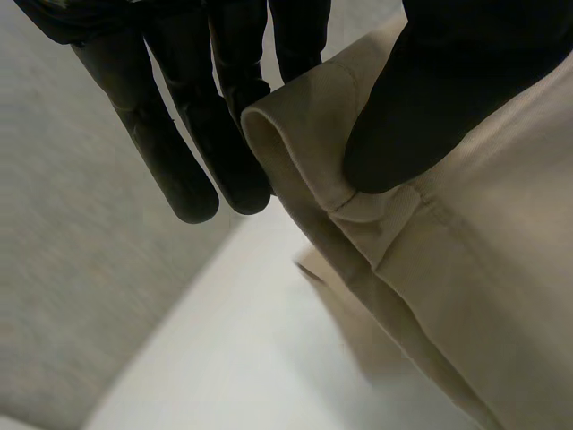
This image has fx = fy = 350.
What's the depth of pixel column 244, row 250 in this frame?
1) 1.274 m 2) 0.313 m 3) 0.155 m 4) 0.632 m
4)
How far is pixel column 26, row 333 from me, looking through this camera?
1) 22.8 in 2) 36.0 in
1)
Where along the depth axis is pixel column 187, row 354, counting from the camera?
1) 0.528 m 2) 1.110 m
1)
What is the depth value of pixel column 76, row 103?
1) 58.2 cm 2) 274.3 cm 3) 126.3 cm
1)
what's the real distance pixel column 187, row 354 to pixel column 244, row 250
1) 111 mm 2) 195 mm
2)
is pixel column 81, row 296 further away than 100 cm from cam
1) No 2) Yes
1)
